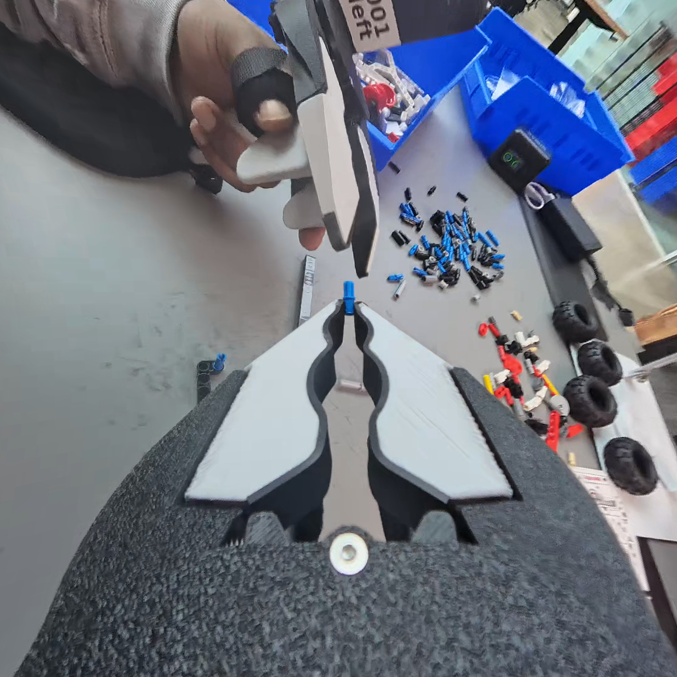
The estimated depth of point (451, 329) from the camera is 32.7 centimetres.
Taking depth into account, point (580, 204) and point (596, 194) are 55.5 centimetres apart.
Seen from the camera, point (303, 367) lies at a depth of 9.7 centimetres.
In this image, the depth of point (209, 359) is roughly 21.0 centimetres.
